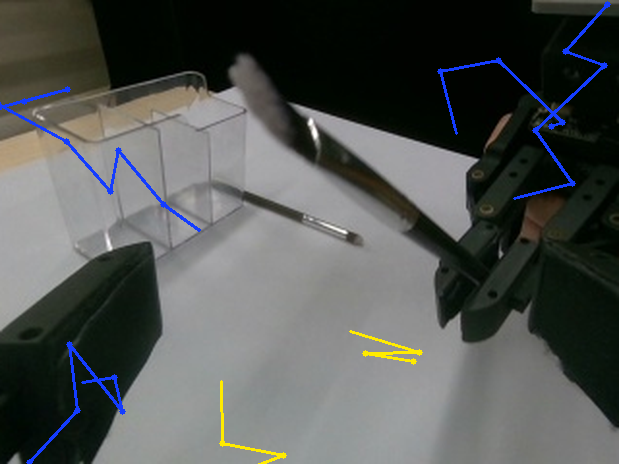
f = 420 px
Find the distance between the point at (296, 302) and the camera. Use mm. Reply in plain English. About 279 millimeters.
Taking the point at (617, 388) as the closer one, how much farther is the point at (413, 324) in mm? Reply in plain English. 205 millimeters, approximately.
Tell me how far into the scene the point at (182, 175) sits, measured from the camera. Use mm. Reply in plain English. Estimated at 281 millimeters.
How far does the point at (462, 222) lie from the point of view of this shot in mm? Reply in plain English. 380 millimeters or so.
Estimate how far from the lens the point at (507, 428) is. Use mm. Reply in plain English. Roughly 224 millimeters from the viewpoint.
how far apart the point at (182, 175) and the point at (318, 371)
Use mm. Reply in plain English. My estimate is 154 millimeters.
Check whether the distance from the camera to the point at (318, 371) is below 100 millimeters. no
